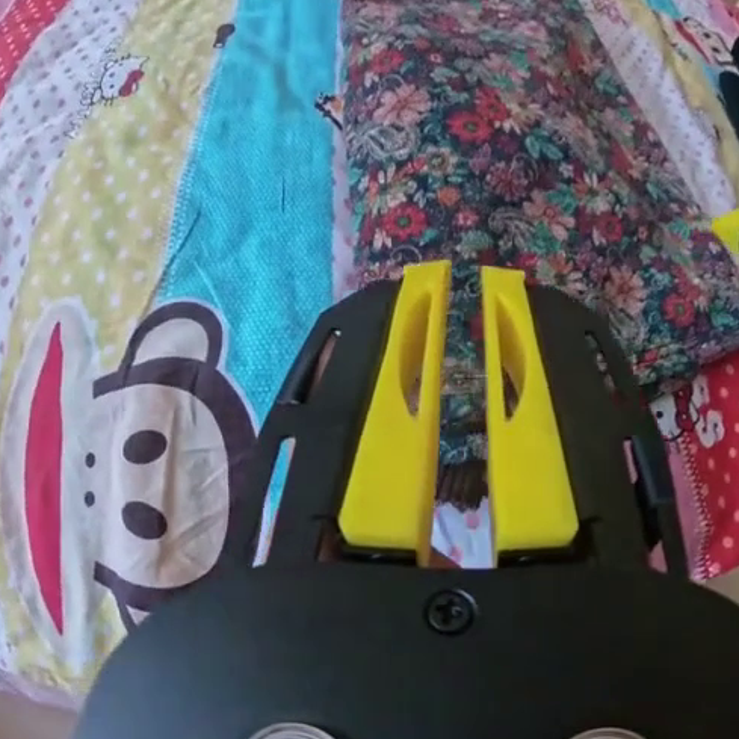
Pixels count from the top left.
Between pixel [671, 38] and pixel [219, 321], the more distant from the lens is pixel [671, 38].
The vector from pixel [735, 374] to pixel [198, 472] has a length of 37.6 centimetres.
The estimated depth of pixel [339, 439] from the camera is 8.3 centimetres.
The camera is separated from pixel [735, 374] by 24.9 centimetres.
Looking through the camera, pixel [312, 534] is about 7.0 centimetres away.
